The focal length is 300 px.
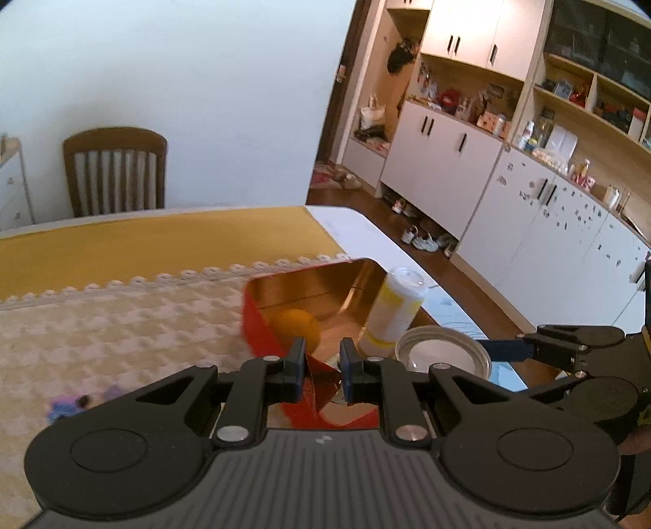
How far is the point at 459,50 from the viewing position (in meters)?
1.644

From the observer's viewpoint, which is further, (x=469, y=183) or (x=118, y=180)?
(x=469, y=183)

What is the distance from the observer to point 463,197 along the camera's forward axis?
195.7 cm

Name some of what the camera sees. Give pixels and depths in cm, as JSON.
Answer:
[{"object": "orange", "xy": [296, 326], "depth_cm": 28.8}, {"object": "red tin", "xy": [261, 330], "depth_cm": 28.1}, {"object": "bench", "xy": [122, 326], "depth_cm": 29.2}, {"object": "round metal lid", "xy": [444, 354], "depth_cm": 20.9}]

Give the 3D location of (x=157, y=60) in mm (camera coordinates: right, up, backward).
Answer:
(-567, 722, -743)

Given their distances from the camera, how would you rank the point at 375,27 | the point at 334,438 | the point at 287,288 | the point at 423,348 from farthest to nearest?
1. the point at 375,27
2. the point at 287,288
3. the point at 423,348
4. the point at 334,438

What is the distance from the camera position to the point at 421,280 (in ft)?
0.961

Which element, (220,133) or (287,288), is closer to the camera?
(287,288)

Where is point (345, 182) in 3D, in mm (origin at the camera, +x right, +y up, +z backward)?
(217, 828, -2772)

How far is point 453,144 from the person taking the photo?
6.366 feet

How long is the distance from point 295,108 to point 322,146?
2028mm

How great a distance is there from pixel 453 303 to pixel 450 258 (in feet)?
5.973

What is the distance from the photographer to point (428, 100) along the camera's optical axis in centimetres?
220.6

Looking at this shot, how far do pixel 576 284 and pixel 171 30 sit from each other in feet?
7.487

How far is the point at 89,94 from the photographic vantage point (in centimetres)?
67.7

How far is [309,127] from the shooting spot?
1.222 metres

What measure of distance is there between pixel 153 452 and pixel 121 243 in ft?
1.476

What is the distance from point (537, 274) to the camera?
5.094 ft
